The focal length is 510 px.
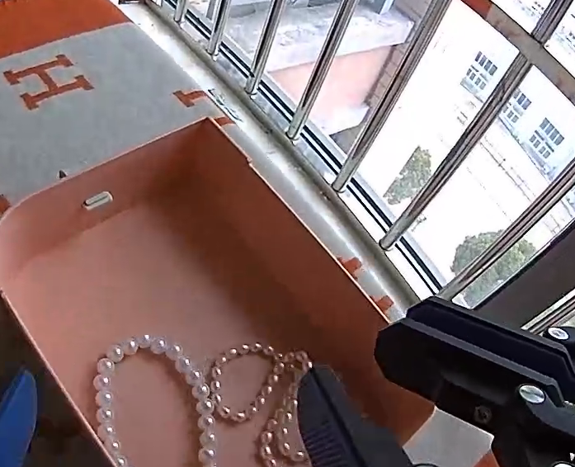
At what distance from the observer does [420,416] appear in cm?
20.7

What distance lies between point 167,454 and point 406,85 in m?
0.55

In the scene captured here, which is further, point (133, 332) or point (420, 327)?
point (133, 332)

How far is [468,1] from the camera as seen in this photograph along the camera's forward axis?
1.624 ft

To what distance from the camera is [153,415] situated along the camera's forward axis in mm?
203

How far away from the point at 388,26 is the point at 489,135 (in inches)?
7.44

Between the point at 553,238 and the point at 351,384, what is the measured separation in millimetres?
444

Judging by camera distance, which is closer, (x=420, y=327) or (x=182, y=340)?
(x=420, y=327)

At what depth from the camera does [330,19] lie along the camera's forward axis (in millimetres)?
688

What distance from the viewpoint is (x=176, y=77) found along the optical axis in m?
0.33

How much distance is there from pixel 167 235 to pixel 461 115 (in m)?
0.45

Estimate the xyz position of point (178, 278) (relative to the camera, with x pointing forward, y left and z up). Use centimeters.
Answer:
(24.4, 5.3, -2.2)

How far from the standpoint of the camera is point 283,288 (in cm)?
25.8

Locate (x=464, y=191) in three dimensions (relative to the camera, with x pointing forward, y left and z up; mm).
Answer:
(626, -230, 53)

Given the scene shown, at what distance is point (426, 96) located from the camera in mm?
611

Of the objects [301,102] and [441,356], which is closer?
[441,356]

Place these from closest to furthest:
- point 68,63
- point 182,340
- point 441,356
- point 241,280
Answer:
point 441,356 < point 182,340 < point 241,280 < point 68,63

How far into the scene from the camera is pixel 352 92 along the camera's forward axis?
0.71 m

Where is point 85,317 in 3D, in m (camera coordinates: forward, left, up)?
(0.216, 0.091, -0.039)

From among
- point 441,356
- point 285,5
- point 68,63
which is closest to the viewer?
point 441,356

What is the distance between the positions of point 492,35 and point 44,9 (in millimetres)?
452

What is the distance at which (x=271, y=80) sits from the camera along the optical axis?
83.7 cm

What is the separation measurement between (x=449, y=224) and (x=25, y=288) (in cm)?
57.0
